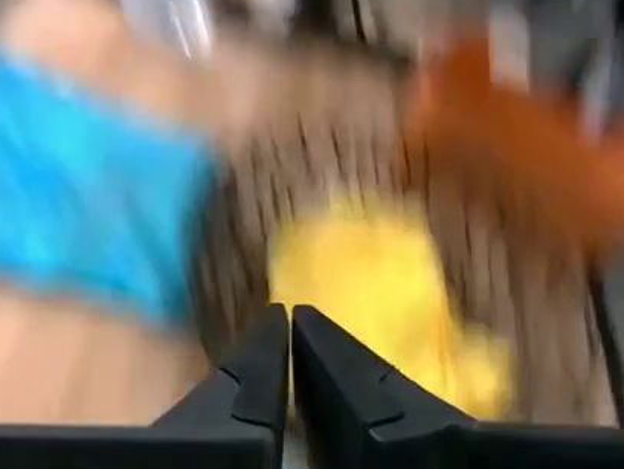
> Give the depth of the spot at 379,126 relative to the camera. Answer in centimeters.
63.9 centimeters.
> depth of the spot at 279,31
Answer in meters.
0.681 meters.
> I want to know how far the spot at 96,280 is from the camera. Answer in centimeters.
39.8 centimeters.
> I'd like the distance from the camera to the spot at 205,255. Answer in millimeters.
442 millimeters.
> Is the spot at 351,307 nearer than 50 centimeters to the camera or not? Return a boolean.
True
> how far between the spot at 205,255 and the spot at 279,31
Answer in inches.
15.2 inches.
